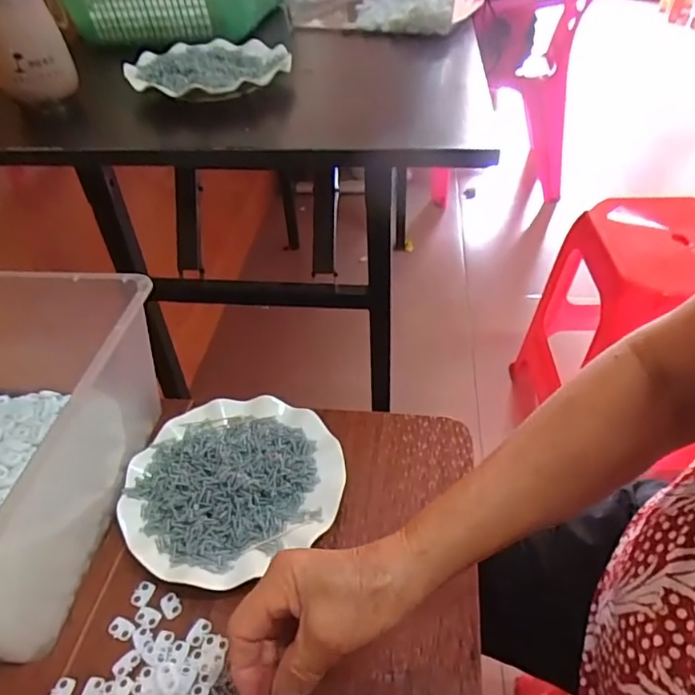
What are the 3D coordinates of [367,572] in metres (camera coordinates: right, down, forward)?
(0.011, 0.125, 0.301)

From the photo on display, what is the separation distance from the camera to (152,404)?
1.863ft

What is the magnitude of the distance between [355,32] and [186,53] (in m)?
0.281

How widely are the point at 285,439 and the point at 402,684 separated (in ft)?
0.719

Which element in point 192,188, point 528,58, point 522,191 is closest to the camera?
point 192,188

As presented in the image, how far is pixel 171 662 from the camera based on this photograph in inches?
14.77

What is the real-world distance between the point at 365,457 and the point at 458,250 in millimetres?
1625

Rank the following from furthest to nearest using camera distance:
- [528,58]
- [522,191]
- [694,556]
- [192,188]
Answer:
[522,191]
[528,58]
[192,188]
[694,556]

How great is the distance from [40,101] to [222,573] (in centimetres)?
54.2

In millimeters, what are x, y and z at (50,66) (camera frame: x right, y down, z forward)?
(-313, -295, 602)

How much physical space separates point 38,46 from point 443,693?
705 millimetres

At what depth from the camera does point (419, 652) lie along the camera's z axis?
1.243 feet

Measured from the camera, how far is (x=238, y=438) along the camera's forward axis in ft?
1.630

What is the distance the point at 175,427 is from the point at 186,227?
0.400 m

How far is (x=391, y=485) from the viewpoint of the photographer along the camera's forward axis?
19.49 inches

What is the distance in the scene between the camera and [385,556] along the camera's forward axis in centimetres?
30.3

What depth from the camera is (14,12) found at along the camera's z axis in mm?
571

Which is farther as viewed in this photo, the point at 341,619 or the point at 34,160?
the point at 34,160

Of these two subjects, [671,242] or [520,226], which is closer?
[671,242]

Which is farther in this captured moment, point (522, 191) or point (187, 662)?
point (522, 191)

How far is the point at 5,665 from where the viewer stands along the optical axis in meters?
0.388

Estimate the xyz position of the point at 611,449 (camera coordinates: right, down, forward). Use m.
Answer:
(0.152, 0.059, 0.312)

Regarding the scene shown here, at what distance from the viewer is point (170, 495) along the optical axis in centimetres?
45.5
